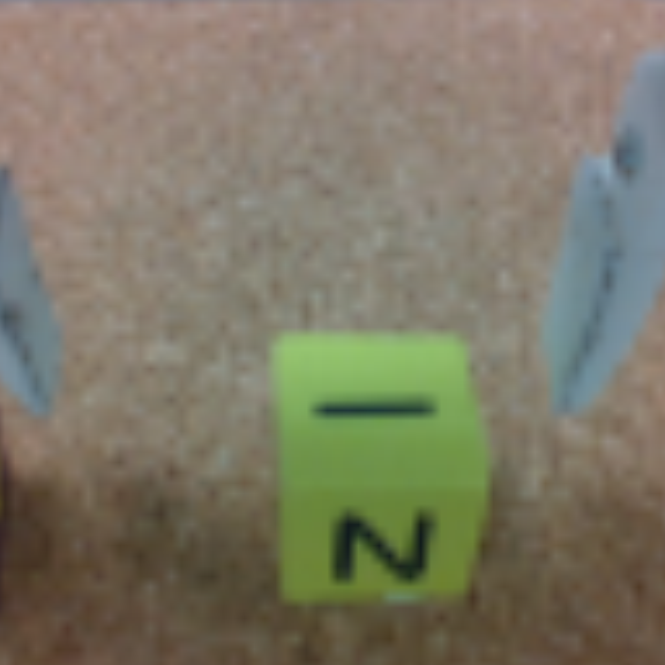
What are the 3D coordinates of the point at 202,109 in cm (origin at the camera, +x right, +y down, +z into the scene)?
(-3.5, -6.0, 29.3)

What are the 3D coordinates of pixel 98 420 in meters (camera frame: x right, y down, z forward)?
(-0.047, 0.018, 0.221)

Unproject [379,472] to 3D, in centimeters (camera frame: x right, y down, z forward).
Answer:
(0.7, 2.2, 17.3)

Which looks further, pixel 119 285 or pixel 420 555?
pixel 119 285

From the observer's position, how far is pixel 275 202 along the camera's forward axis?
0.268 meters

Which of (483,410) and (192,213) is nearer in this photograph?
(483,410)

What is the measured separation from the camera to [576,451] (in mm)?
221

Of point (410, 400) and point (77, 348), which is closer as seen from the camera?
point (410, 400)

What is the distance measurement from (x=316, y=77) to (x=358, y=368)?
14.1cm

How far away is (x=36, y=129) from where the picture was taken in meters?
0.283

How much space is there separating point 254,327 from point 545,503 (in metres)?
0.073

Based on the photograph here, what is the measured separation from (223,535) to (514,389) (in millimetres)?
70

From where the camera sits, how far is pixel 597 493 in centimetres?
21.4

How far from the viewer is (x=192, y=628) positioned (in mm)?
191

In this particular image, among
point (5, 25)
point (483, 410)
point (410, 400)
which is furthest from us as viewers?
point (5, 25)

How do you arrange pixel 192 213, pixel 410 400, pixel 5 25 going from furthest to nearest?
pixel 5 25, pixel 192 213, pixel 410 400

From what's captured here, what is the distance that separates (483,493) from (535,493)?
4.5 cm

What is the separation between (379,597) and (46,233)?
120mm

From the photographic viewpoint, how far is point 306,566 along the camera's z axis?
0.186 m

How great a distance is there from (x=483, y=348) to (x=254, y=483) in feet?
0.199

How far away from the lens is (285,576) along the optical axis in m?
0.188

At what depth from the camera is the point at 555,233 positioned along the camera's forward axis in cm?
26.5

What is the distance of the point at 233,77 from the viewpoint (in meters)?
0.303
